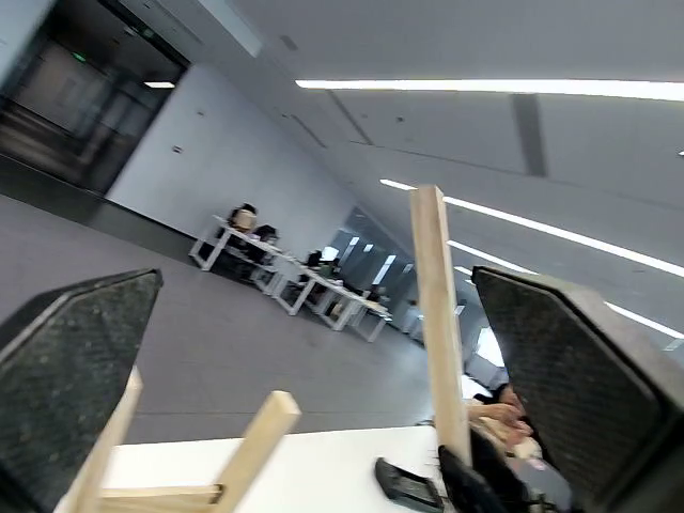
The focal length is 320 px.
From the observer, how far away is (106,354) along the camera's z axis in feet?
0.237

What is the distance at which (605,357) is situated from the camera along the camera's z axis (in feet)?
0.172

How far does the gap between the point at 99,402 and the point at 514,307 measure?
0.095m

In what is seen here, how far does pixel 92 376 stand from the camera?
0.221 feet

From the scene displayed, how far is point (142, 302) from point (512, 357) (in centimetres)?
9.5

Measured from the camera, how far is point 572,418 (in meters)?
0.058

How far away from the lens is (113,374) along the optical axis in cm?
7.5

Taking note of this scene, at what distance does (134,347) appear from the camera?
84 millimetres

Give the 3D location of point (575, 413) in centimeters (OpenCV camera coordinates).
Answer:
(4.2, 2.5, 5.8)

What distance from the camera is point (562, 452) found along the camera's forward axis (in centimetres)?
6.1

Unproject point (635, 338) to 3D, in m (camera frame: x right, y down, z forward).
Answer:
(0.050, 0.011, 0.054)

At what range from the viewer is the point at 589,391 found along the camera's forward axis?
5.5 centimetres

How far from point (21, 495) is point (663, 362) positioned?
10.2 cm

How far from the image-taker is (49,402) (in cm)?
5.6

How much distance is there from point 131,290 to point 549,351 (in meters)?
0.096

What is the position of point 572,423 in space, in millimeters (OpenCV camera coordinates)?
(42, 28, 58)

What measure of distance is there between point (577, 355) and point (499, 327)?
0.99 inches

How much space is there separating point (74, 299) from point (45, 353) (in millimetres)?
12
